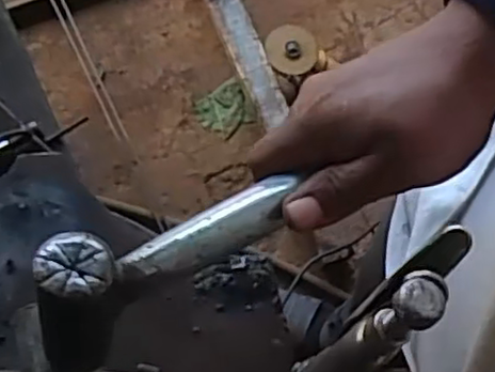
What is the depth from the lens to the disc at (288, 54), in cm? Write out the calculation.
Edges: (265, 50), (319, 50)
Actual span across the view ≈ 9.2 cm
Apparent span = 319 - 265 = 54 px
Focal length ≈ 730 px
Distance = focal length * actual span / apparent span = 730 * 9.2 / 54 = 124.4 cm
